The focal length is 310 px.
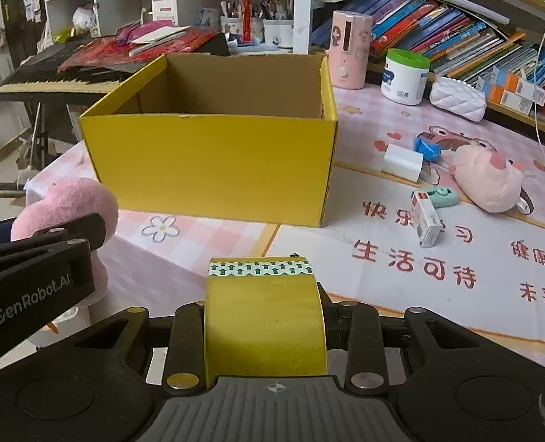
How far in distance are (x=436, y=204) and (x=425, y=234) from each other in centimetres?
7.4

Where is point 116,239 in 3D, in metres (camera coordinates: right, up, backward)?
(-0.165, -0.020, -0.304)

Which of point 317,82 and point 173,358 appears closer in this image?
point 173,358

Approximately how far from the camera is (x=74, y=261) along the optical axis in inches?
3.37

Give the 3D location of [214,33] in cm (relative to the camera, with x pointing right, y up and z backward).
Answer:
(-14.9, 48.0, -69.3)

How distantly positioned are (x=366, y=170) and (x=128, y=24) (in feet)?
3.642

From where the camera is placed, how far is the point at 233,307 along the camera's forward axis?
9.6cm

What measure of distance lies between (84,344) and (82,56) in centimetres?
93.2

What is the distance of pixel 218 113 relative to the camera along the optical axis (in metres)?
0.462

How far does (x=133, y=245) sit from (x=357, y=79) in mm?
537

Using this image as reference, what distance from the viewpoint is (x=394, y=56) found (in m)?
0.518

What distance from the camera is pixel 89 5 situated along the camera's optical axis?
0.953 metres

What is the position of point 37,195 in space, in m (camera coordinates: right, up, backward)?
(-0.332, 0.035, -0.353)

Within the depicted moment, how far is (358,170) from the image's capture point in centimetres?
39.0

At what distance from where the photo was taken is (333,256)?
0.948ft

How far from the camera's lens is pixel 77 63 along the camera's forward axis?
64.4cm

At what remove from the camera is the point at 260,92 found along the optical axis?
438mm

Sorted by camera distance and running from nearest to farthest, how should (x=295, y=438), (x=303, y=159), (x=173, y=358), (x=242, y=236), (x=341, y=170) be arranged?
(x=295, y=438) → (x=173, y=358) → (x=303, y=159) → (x=242, y=236) → (x=341, y=170)

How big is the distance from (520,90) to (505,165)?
44.3cm

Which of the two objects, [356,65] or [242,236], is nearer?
[242,236]

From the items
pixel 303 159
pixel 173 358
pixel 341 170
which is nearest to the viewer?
pixel 173 358

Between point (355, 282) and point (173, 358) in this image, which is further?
point (355, 282)

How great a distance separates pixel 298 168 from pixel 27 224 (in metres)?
0.210
